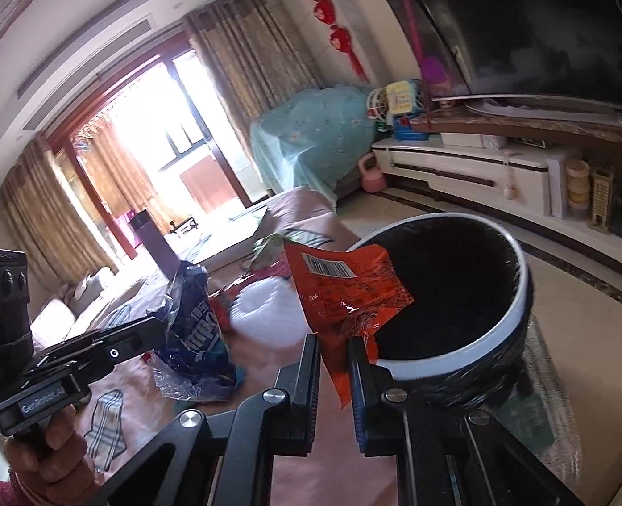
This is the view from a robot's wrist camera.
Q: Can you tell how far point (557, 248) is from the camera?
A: It's roughly 68.8 cm from the lens.
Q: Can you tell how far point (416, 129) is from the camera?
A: It's roughly 115.2 cm from the lens.
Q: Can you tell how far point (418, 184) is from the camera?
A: It's roughly 144.1 cm from the lens.
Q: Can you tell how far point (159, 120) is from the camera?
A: It's roughly 311.6 cm from the lens.
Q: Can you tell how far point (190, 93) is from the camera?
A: It's roughly 218.1 cm from the lens.
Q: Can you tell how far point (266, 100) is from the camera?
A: It's roughly 229.1 cm from the lens.
